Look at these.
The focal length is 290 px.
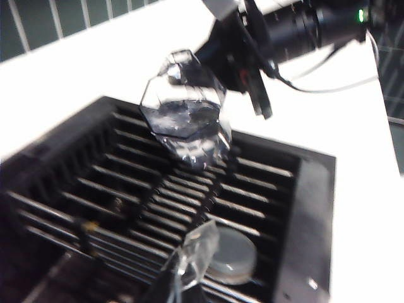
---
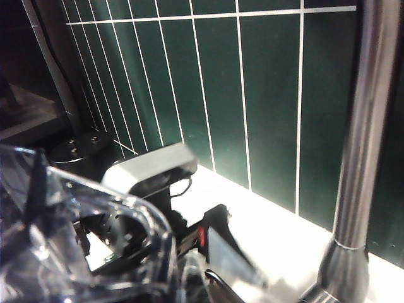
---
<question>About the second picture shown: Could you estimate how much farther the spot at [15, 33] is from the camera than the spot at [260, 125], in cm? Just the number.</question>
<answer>41.3</answer>
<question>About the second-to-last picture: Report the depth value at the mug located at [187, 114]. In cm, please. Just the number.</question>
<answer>26.2</answer>
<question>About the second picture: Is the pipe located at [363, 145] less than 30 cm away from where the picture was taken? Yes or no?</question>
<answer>yes</answer>
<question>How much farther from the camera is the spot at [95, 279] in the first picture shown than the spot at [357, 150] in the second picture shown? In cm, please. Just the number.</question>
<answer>27.0</answer>
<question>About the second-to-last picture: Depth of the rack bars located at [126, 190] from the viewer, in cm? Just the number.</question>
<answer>43.2</answer>
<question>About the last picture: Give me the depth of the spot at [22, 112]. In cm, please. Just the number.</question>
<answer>85.5</answer>
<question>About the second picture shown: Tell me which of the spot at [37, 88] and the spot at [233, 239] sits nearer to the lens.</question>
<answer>spot at [233, 239]</answer>
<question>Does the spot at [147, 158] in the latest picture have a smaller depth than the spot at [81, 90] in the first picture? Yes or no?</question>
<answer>yes</answer>
